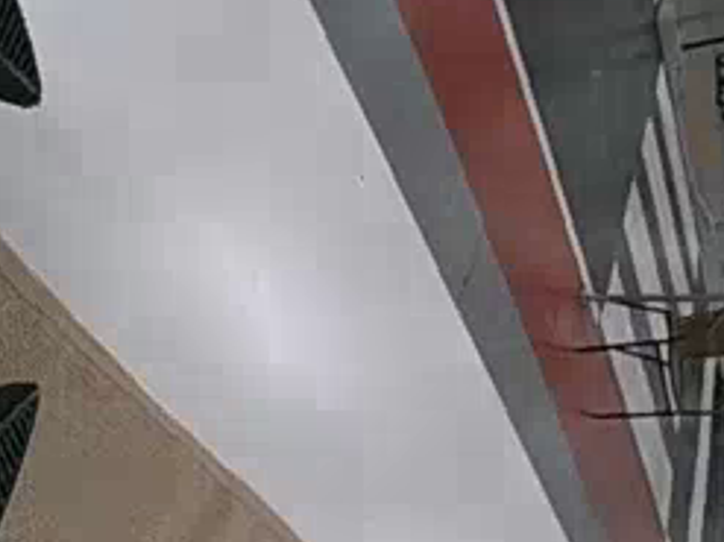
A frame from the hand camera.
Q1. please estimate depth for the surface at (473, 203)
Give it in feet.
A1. Approximately 8.5 feet.

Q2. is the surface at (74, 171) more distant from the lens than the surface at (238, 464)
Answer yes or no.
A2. No.

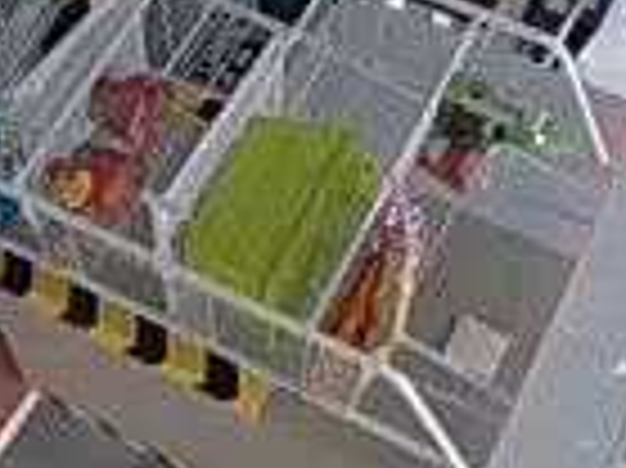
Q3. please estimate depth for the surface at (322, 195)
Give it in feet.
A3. Approximately 5.4 feet.

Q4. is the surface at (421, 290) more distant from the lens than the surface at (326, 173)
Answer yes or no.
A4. Yes.

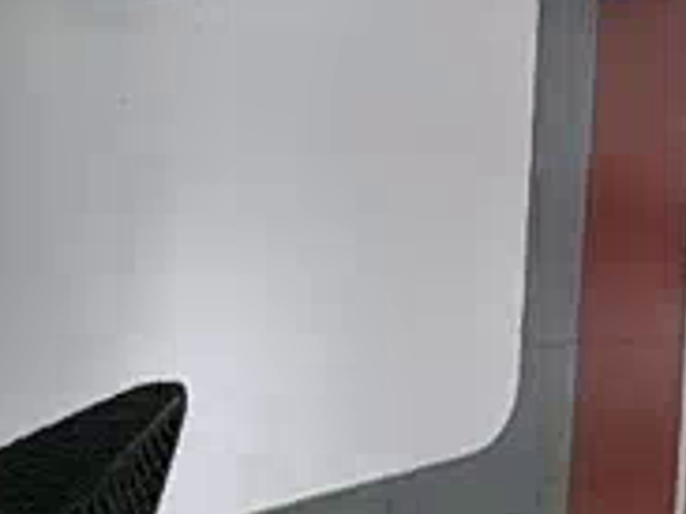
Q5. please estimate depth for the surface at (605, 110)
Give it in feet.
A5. Approximately 7.5 feet.

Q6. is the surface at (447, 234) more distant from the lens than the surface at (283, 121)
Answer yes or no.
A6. Yes.

